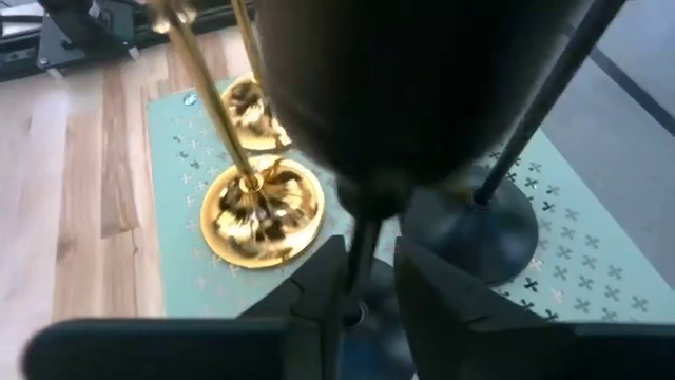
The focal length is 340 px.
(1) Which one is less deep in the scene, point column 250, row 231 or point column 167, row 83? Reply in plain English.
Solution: Between point column 250, row 231 and point column 167, row 83, the lens is nearest to point column 250, row 231.
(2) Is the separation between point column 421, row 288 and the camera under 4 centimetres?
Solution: No.
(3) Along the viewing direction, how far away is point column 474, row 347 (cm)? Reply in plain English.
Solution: Seen from the camera, point column 474, row 347 lies at a depth of 5.5 centimetres.
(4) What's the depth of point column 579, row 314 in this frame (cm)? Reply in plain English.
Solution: In camera coordinates, point column 579, row 314 has a depth of 15.3 centimetres.
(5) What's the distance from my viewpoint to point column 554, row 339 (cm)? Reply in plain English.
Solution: Point column 554, row 339 has a depth from the camera of 3.7 centimetres.
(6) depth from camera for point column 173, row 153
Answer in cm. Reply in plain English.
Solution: From the viewpoint of this photo, point column 173, row 153 is 20.6 centimetres away.
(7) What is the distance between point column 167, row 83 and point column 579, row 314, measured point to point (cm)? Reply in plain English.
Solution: distance from point column 167, row 83 to point column 579, row 314 is roughly 48.6 centimetres
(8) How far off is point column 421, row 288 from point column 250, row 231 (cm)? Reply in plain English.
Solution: The estimated distance from point column 421, row 288 to point column 250, row 231 is 10.9 centimetres.
